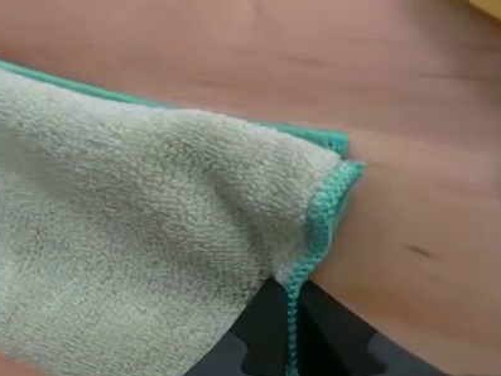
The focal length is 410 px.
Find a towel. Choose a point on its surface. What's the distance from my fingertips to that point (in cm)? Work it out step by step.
Where the fingertips would meet: pixel (291, 298), depth ≈ 10.9 cm
Towel: pixel (80, 218), depth ≈ 13.2 cm
Forward = object depth - fingertip depth = 13.2 - 10.9 = 2.3 cm
Right of the fingertips ≈ -6.6 cm
Down from the fingertips ≈ -2.2 cm
Straight-line distance = √(forward² + right² + down²) = √(2.3² + (-6.6)² + (-2.2)²) = 7.3 cm
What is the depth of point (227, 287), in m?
0.115
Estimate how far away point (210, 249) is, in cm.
11.4
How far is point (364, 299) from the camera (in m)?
0.106
